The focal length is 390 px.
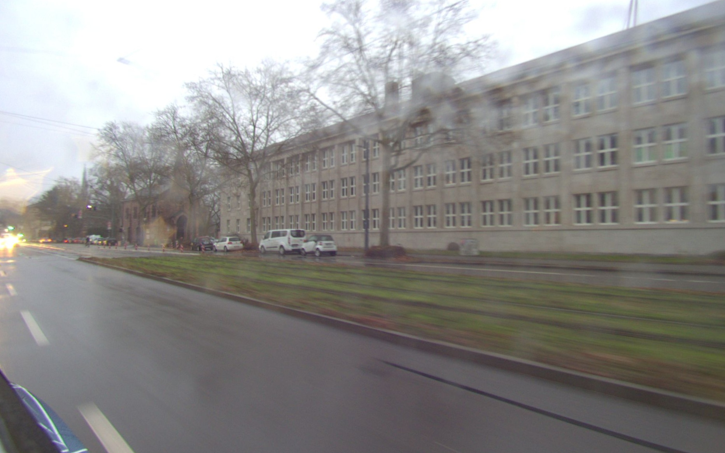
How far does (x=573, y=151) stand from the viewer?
25.8 metres

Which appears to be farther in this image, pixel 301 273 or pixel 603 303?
pixel 301 273

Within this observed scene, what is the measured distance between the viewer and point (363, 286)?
9.93m

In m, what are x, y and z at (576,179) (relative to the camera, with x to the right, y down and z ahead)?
(13.92, -2.98, 25.55)

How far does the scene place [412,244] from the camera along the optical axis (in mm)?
34476

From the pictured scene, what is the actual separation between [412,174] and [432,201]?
3.31m

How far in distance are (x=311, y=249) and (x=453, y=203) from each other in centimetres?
1231

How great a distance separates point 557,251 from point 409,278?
721 inches

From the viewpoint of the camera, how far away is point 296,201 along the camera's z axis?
48.2 metres

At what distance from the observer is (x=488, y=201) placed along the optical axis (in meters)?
30.0

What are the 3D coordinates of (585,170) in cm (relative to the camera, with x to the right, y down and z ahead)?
(1426, -348, 2514)

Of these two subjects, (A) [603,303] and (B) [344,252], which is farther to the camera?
(B) [344,252]

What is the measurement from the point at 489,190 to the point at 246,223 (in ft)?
123

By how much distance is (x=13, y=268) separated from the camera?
16.9 meters

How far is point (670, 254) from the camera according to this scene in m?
21.8

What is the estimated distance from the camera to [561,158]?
26218 mm

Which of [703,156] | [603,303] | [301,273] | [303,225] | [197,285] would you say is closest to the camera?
[603,303]

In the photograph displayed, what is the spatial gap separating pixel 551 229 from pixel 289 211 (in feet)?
104

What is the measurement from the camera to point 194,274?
13.0 m

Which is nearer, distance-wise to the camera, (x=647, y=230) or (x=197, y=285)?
(x=197, y=285)

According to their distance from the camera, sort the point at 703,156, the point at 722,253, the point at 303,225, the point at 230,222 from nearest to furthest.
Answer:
the point at 722,253 < the point at 703,156 < the point at 303,225 < the point at 230,222

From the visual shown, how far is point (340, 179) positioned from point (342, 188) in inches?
41.5

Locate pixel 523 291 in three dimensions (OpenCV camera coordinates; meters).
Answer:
(3.68, 1.43, 8.95)
